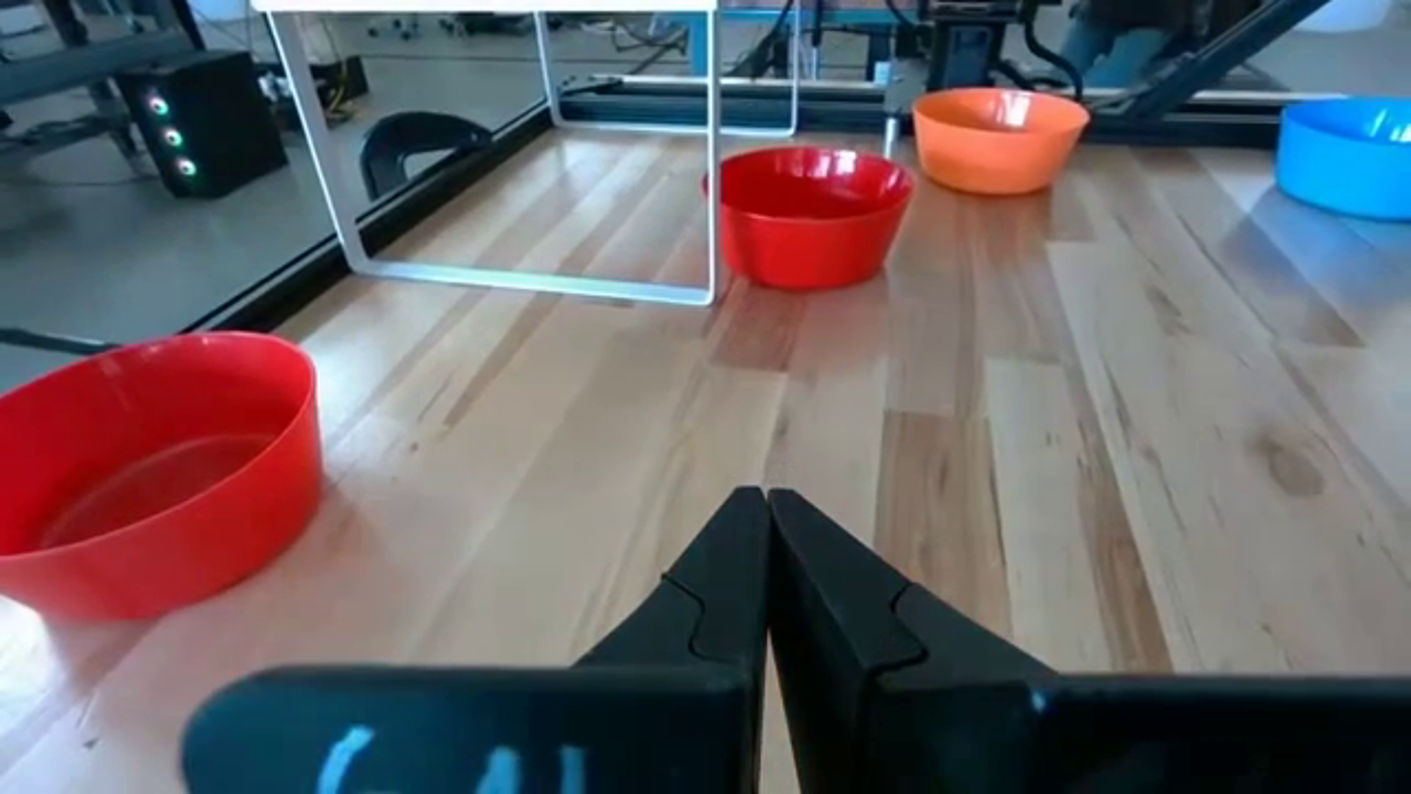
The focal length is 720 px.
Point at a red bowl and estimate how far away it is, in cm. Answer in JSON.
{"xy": [159, 455], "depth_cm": 28.3}
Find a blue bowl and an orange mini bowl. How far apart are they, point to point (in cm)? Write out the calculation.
Blue bowl: pixel (1350, 157), depth ~ 43.0 cm
Orange mini bowl: pixel (1002, 151), depth ~ 46.7 cm
Difference across the image ~ 19.8 cm
Depth difference = 46.7 - 43.0 = 3.7 cm
Total distance = sqrt(difference across the image**2 + depth difference**2) = sqrt(19.8**2 + 3.7**2) = 20.1 cm
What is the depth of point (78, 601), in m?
0.214
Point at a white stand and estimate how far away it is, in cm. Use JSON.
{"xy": [424, 272], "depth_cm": 41.4}
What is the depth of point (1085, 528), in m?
0.247
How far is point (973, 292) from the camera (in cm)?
38.3
